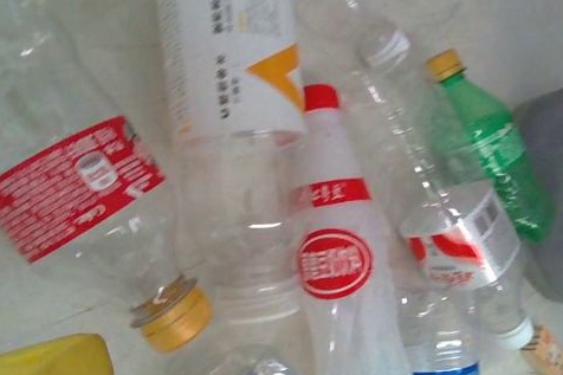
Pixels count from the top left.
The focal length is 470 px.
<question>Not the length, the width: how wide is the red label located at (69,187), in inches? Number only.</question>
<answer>1.2</answer>
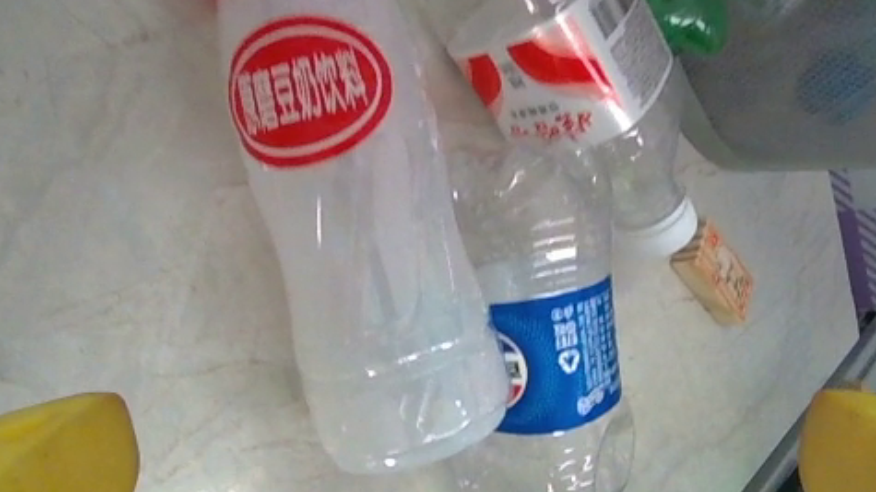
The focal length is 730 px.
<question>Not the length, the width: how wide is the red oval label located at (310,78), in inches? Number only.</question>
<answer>1.6</answer>
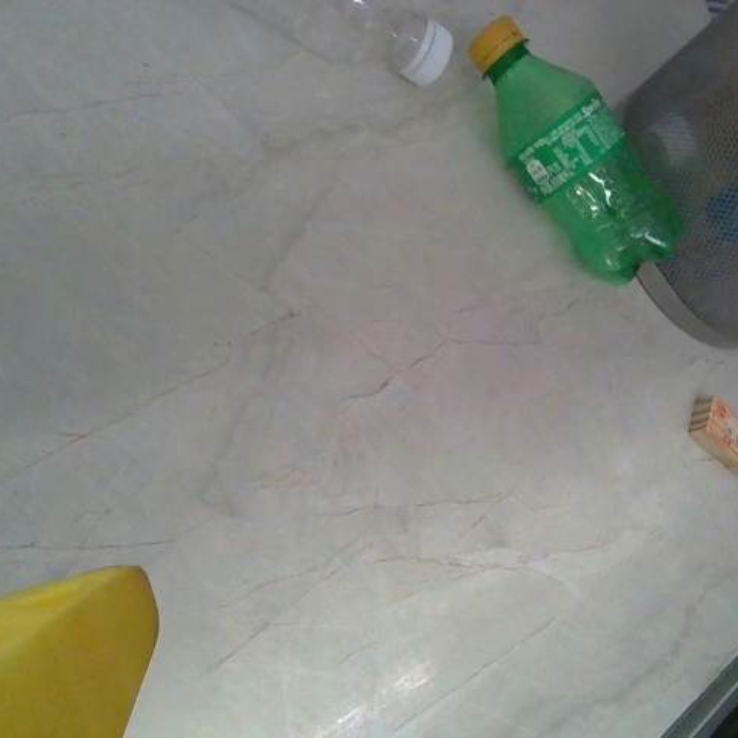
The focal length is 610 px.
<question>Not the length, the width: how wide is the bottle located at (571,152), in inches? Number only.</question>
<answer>2.3</answer>
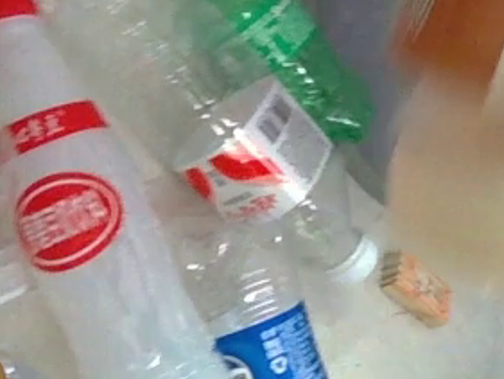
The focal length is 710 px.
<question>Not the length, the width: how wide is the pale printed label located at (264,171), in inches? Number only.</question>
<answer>1.9</answer>
